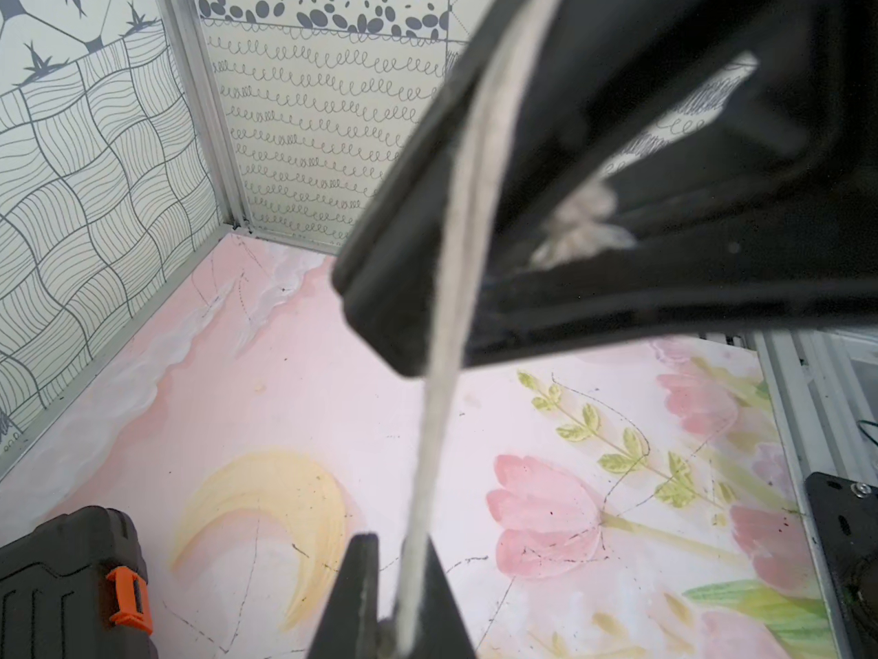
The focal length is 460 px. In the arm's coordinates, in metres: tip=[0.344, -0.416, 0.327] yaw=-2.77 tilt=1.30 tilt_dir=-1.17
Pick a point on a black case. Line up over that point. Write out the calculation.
Black case: pixel (1, 641)
Going straight down, the gripper lands at: (390, 558)
Offset right in the picture ≈ -0.262 m
Offset up in the picture ≈ 0.041 m, after correcting for the viewing angle (in raw pixels, the point is below the landing spot)
Picture right, in the arm's axes = (cos(yaw), sin(yaw)) = (cos(-2.77), sin(-2.77)) = (-0.932, -0.363)
Picture up, in the arm's axes = (-sin(yaw), cos(yaw)) = (0.363, -0.932)
Move = offset right · picture right + offset up · picture up = -0.262 · (-0.932, -0.363) + 0.041 · (0.363, -0.932) = (0.259, 0.057) m
Target = tip + move = (0.344, -0.416) + (0.259, 0.057) = (0.603, -0.359) m
Length of the move = √(0.259² + 0.057²) = 0.265 m
Lined up already (within 0.02 m)? 0.265 ≥ 0.02, so no
